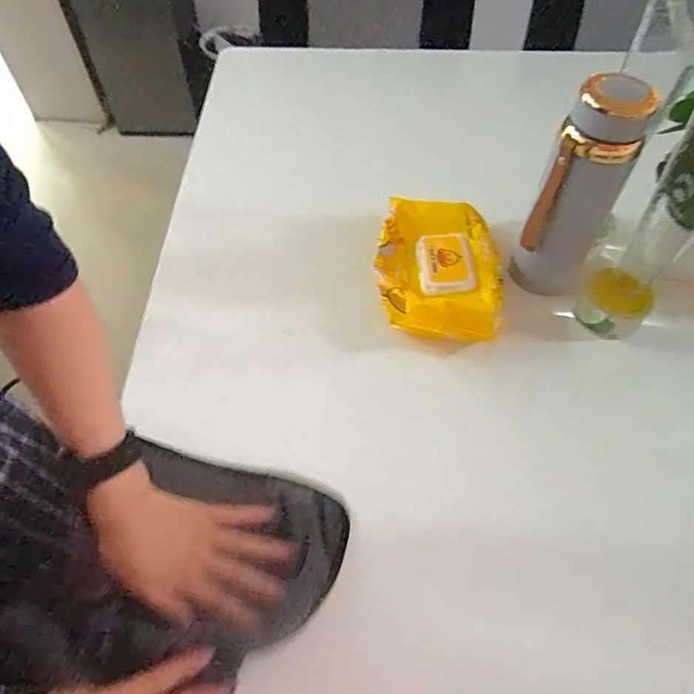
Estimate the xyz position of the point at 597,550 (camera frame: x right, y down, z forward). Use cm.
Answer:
(23.4, 19.0, 49.0)

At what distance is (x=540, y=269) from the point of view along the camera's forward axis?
2.066 ft

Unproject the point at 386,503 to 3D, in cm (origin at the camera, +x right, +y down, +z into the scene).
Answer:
(4.1, 16.2, 54.4)

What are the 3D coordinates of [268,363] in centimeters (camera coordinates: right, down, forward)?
(-9.1, 1.9, 60.8)

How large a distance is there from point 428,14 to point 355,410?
0.860 metres

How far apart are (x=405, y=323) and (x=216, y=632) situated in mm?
341

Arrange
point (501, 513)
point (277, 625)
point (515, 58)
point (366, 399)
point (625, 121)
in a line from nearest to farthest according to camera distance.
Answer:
point (277, 625) → point (625, 121) → point (501, 513) → point (366, 399) → point (515, 58)

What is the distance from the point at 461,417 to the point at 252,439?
233 millimetres

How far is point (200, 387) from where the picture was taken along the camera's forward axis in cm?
60.4

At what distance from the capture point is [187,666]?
39.1 cm

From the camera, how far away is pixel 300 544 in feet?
1.522

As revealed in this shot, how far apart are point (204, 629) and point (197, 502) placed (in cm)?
10.3

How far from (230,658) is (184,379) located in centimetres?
30.2

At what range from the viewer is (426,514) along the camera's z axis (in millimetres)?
537

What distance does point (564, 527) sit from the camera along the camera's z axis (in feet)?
1.663

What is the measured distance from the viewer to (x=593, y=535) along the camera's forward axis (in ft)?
1.633

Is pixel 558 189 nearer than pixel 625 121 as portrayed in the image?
No

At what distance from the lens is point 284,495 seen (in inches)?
19.23

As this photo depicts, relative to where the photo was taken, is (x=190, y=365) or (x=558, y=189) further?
(x=190, y=365)

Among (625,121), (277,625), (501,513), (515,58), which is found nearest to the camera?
(277,625)

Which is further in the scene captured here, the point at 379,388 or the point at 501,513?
the point at 379,388

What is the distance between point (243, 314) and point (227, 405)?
0.109 meters

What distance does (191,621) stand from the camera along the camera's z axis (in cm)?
41.2
